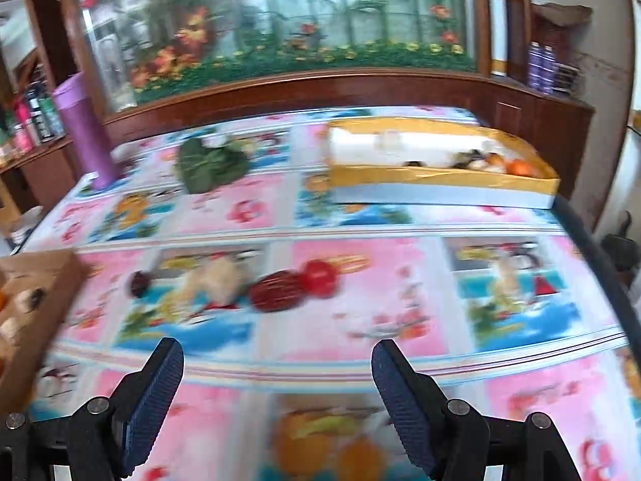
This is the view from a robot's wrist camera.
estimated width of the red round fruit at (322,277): 3.0 centimeters
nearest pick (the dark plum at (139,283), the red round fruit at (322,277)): the red round fruit
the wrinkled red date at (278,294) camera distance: 23.4 centimeters
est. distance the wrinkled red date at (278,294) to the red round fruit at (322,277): 3.5 centimeters
